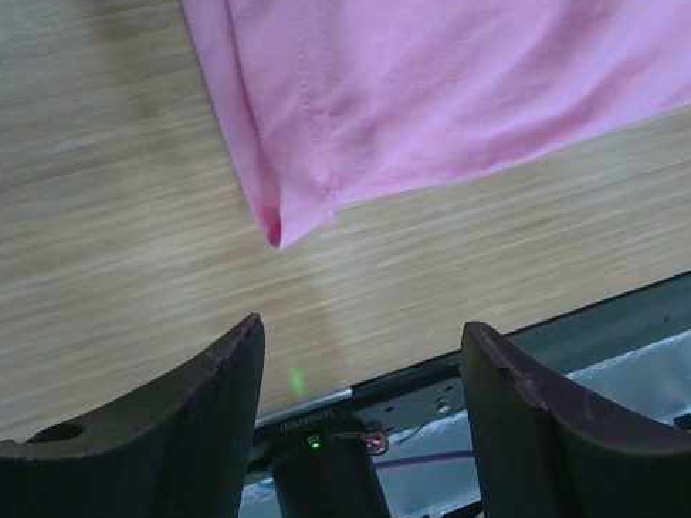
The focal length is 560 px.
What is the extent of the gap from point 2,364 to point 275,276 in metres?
0.105

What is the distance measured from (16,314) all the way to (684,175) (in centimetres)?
28.6

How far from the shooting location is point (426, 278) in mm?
259

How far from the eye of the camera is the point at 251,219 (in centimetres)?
18.9

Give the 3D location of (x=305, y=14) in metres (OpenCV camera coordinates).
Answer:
(-0.009, -0.059, 0.134)

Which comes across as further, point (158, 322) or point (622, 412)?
point (158, 322)

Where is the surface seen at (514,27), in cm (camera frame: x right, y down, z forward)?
(4.8, -6.6, 15.6)

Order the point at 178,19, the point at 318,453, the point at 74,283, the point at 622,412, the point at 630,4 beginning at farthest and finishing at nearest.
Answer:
the point at 318,453, the point at 74,283, the point at 630,4, the point at 178,19, the point at 622,412

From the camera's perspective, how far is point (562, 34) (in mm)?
163

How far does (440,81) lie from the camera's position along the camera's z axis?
0.164 meters

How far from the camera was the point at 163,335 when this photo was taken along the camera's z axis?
9.01 inches

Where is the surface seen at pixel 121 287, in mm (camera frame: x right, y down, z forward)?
(-78, 10, 197)

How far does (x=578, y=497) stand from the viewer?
6.6 centimetres

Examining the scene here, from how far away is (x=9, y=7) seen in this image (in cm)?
11.6

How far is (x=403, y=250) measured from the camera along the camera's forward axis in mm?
233

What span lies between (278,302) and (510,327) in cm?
16.6

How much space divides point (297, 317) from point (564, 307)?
0.181 metres

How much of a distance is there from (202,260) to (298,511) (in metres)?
0.191

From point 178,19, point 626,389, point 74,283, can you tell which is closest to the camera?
point 178,19

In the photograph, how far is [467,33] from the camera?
6.03 inches

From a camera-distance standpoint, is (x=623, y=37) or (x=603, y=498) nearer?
(x=603, y=498)

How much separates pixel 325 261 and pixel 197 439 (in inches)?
5.29

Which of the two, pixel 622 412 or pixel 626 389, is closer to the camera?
pixel 622 412
